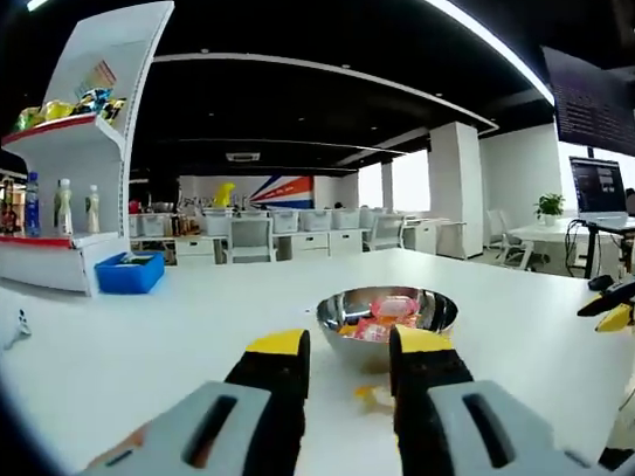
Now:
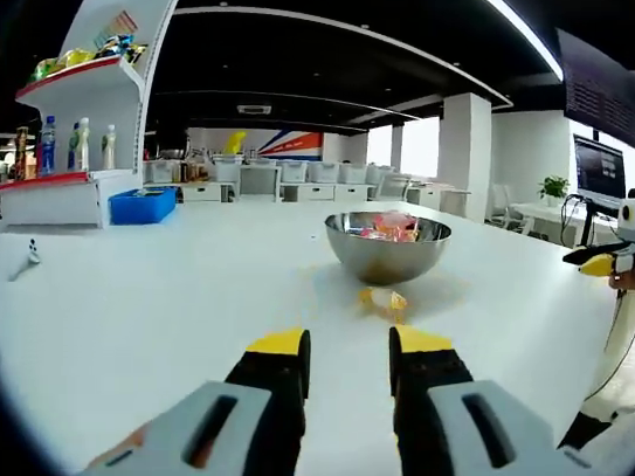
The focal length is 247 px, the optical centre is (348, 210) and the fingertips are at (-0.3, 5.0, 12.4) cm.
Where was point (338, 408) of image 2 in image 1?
out of view
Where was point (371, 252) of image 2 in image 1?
[369, 350]
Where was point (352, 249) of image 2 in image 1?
[348, 348]
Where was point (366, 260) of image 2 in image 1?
[364, 358]
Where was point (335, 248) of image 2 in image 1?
[330, 341]
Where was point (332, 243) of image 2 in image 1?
[327, 337]
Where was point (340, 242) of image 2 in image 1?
[335, 338]
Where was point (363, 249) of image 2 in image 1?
[360, 347]
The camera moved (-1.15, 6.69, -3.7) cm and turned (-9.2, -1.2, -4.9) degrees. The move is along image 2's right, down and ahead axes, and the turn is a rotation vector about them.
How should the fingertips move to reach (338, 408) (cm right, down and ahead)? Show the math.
Same point in image 1: out of view, so can't triangulate
Depth ~ 14.1 cm
Right of the camera ~ -0.7 cm
Down from the camera ~ 14.8 cm
Offset = (right, down, depth) - fingertips = (-0.7, 14.8, 14.1) - (-0.3, 5.0, 12.4) = (-0.4, 9.8, 1.7) cm
Is that point where the fingertips would close? no
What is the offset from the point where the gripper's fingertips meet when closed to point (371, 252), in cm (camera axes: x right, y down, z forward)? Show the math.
Same point in image 1: (369, 350)
Lens distortion: too large to triangulate
Depth ~ 30.0 cm
Right of the camera = (x - centre x) * depth / focal length = (371 - 348) * 30.0 / 247 = 2.8 cm
Down from the camera = (y - centre y) * depth / focal length = (252 - 210) * 30.0 / 247 = 5.1 cm
Offset = (right, down, depth) - fingertips = (2.8, 5.1, 30.0) - (-0.3, 5.0, 12.4) = (3.1, 0.1, 17.6) cm
Is that point where the fingertips would close? no
